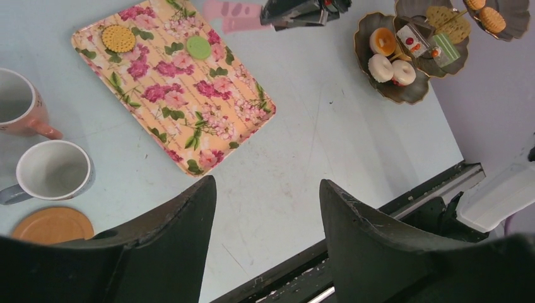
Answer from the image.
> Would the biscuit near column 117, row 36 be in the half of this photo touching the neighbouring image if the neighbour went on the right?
No
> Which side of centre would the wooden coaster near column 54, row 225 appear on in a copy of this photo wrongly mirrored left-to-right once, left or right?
Right
